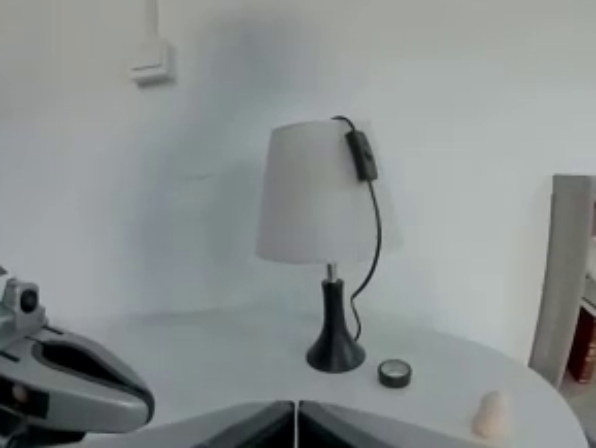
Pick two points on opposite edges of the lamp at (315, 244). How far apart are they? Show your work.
True span ≈ 14.4 cm
Opposite edges: (259, 239), (374, 250)
Span in pixels = √((374 - 259)² + (250 - 239)²) = 116 px
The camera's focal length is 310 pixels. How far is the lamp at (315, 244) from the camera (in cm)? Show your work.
Depth = focal length · true span / span in pixels = 310 · 14.4 / 116 = 38.5 cm
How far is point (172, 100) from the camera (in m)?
0.621
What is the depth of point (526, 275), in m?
0.780
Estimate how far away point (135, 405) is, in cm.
16.7
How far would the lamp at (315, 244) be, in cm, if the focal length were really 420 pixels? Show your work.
Depth = focal length · true span / span in pixels = 420 · 14.4 / 116 = 52.1 cm
